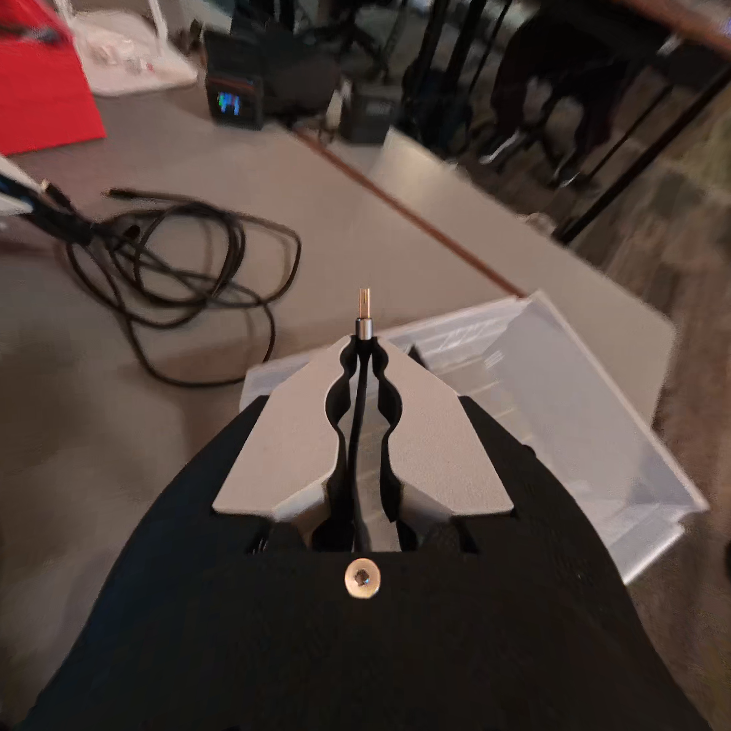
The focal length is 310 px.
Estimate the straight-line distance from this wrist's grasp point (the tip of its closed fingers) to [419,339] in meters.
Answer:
0.125

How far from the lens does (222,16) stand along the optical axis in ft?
2.045

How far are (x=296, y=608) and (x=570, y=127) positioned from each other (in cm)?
325.4

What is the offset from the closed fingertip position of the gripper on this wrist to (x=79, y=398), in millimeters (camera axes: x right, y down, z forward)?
(-246, 42, 111)

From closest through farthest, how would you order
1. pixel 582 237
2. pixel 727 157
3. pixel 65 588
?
pixel 65 588 → pixel 582 237 → pixel 727 157

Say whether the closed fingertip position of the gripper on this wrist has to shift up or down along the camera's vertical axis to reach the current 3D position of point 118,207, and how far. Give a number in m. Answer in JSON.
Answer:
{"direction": "up", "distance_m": 0.173}

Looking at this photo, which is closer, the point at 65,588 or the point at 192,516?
the point at 192,516

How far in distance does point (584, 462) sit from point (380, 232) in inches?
14.67

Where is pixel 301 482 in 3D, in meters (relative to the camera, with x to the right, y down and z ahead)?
(-0.014, 0.027, 0.070)

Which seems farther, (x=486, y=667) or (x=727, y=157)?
(x=727, y=157)

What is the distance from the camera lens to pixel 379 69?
2.100 metres

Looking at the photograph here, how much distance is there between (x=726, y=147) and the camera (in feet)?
10.267

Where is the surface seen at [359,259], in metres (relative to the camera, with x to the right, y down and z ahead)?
(-0.007, -0.141, 0.407)

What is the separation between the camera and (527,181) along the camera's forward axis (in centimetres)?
201.0

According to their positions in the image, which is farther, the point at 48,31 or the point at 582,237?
the point at 582,237

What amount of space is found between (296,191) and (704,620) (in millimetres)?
1708

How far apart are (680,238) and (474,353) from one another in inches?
110.60

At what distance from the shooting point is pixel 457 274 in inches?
17.09

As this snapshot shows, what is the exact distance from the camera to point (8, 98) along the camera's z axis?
1.055 ft

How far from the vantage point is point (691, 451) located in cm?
129.0

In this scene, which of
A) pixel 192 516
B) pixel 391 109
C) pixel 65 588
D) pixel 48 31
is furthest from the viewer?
pixel 391 109

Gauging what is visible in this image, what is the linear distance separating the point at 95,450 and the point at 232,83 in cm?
50.1

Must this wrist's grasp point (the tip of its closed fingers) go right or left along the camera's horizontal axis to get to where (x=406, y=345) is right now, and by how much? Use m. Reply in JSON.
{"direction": "right", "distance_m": 0.036}

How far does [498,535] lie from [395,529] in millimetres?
240

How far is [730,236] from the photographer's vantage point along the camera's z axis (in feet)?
7.488

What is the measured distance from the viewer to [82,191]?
360 millimetres

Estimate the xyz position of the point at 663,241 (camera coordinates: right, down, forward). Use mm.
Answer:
(1968, -820, 2028)
